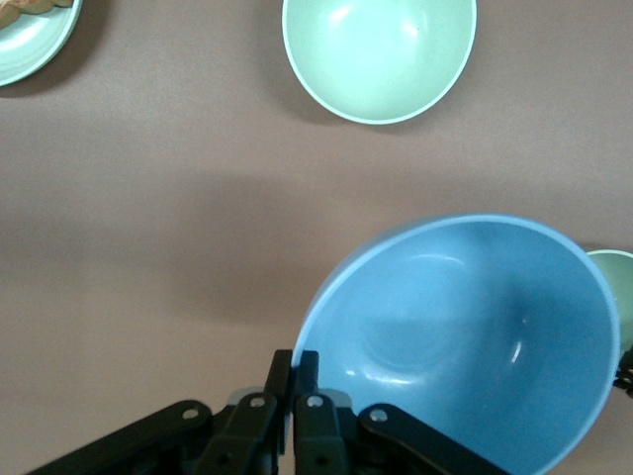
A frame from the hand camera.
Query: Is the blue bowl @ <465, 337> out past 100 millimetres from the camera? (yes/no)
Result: Yes.
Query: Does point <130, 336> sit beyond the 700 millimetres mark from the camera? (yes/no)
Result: No.
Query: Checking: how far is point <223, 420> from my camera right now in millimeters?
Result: 115 millimetres.
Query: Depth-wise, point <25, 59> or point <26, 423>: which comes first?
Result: Point <25, 59>.
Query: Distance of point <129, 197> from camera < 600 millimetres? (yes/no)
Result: Yes.
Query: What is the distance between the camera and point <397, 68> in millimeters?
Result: 312 millimetres.
